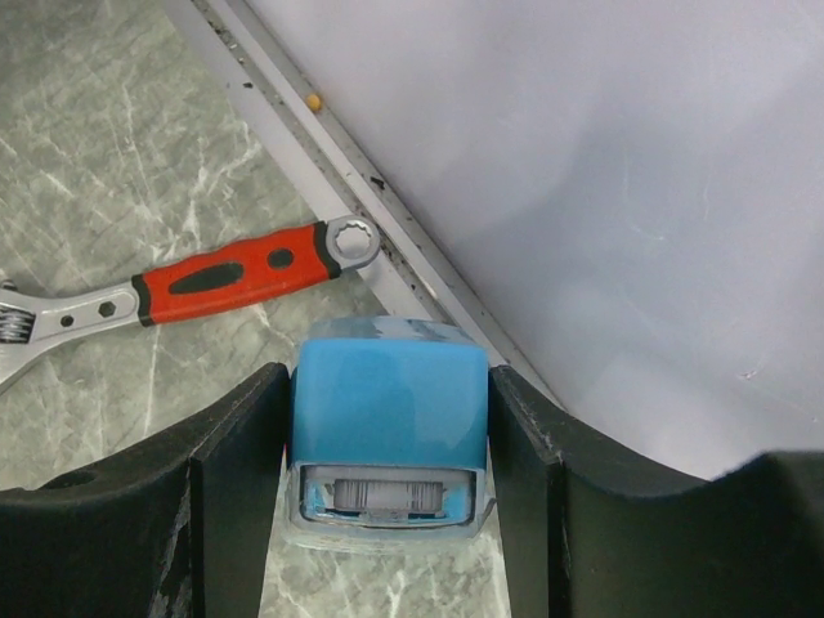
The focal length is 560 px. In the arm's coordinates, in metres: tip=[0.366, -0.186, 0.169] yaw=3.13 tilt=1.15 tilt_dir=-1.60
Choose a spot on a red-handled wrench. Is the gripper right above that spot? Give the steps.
Red-handled wrench: at (14, 327)
Going straight down, the gripper lands at: (391, 376)
Offset right in the picture ≈ -0.198 m
Offset up in the picture ≈ 0.046 m
Picture right, in the arm's axes = (cos(yaw), sin(yaw)) = (cos(3.13), sin(3.13)) = (-1.000, 0.012)
Picture up, in the arm's axes = (-sin(yaw), cos(yaw)) = (-0.012, -1.000)
Move = offset right × picture right + offset up × picture up = -0.198 × (-1.000, 0.012) + 0.046 × (-0.012, -1.000) = (0.197, -0.048) m
Goal = tip + move = (0.366, -0.186) + (0.197, -0.048) = (0.563, -0.234) m
Distance to move = √(0.197² + (-0.048)²) = 0.203 m
Lined up (within 0.02 m)? 0.203 ≥ 0.02, so no
